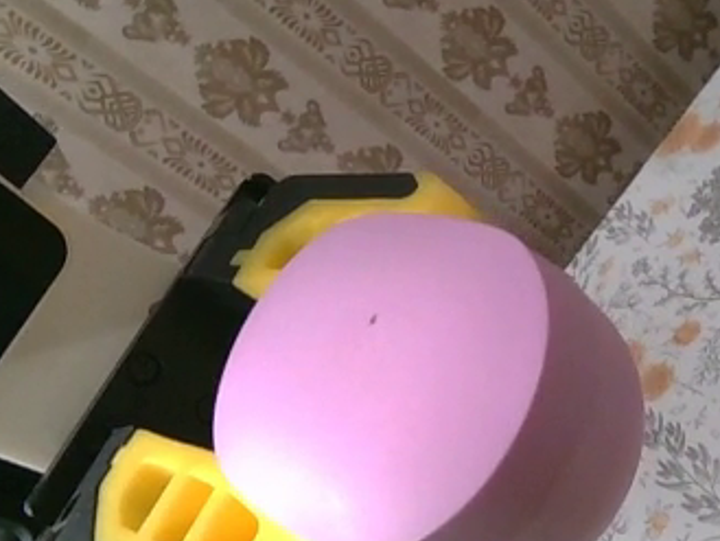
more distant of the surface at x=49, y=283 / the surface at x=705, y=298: The surface at x=705, y=298
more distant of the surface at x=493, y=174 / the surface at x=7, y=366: The surface at x=493, y=174
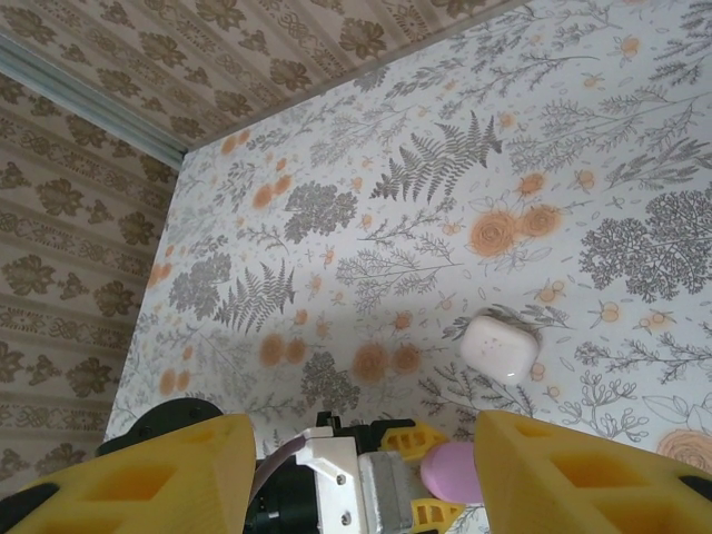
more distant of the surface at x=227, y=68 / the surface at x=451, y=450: The surface at x=227, y=68
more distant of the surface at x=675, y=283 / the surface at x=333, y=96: The surface at x=333, y=96
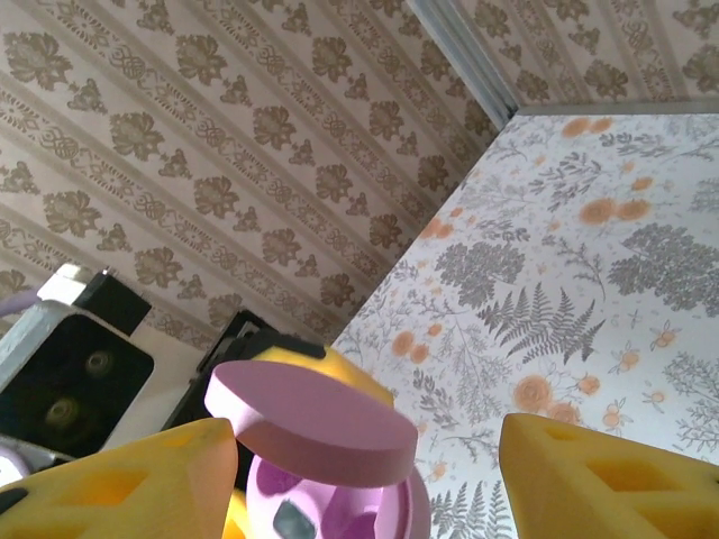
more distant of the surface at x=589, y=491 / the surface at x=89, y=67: The surface at x=89, y=67
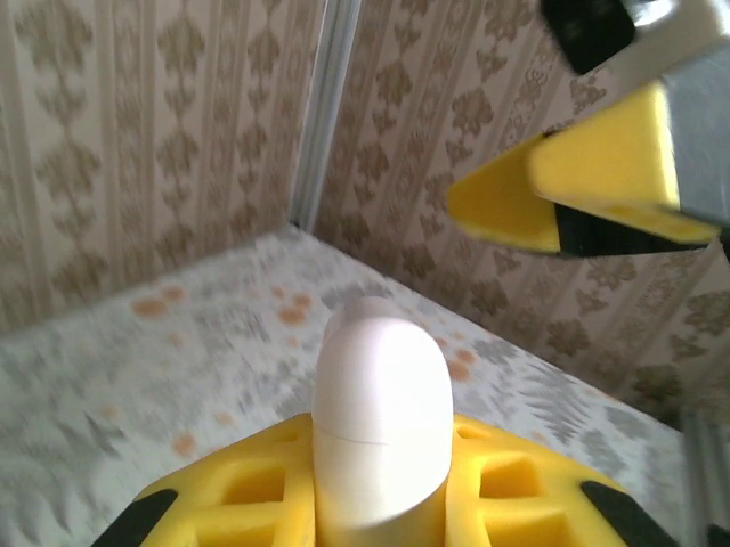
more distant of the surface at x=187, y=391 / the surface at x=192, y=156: The surface at x=192, y=156
